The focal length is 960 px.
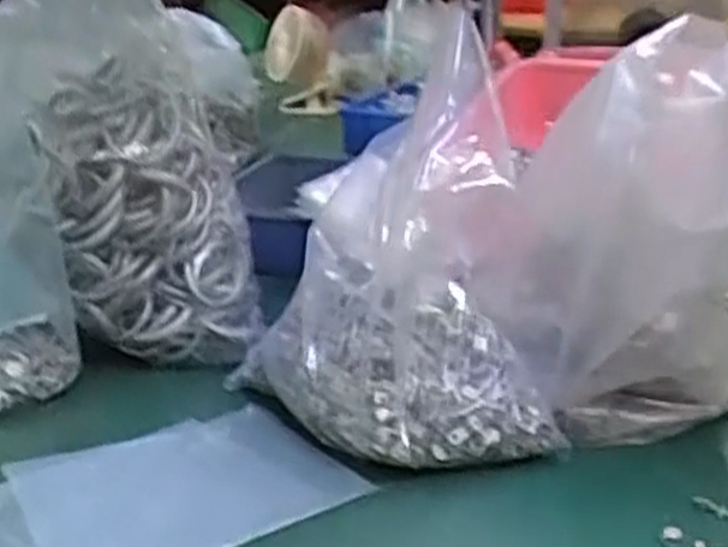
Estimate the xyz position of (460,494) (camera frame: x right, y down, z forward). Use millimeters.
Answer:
(61, 140, 610)

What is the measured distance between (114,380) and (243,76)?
26.00 inches

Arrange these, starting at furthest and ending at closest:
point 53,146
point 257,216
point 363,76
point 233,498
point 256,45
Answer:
point 256,45, point 363,76, point 257,216, point 53,146, point 233,498

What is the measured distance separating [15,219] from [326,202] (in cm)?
29.7

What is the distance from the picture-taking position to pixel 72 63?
0.760 meters

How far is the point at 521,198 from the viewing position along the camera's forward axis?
0.604 m

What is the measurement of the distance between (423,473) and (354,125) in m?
0.811

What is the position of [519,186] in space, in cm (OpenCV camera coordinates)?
(9.5, -5.3, 58.8)

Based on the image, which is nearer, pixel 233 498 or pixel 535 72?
pixel 233 498

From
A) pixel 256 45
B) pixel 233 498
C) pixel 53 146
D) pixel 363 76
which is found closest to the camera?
pixel 233 498

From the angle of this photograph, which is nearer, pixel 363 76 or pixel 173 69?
pixel 173 69

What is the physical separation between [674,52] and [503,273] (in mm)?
198

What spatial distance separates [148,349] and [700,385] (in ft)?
1.401

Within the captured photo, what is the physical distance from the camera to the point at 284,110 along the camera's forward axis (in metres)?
1.495

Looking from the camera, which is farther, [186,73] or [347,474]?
[186,73]

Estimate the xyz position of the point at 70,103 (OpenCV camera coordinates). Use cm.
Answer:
(-23.9, -13.8, 77.7)

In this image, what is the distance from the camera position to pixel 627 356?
63.8 centimetres

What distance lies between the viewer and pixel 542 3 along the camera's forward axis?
77.16 inches

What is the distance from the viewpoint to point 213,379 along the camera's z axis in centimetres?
76.7

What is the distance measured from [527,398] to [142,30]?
0.401m

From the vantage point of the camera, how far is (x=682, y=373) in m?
0.649

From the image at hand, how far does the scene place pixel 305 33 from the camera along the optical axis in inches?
67.60

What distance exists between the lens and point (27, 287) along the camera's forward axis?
2.451ft
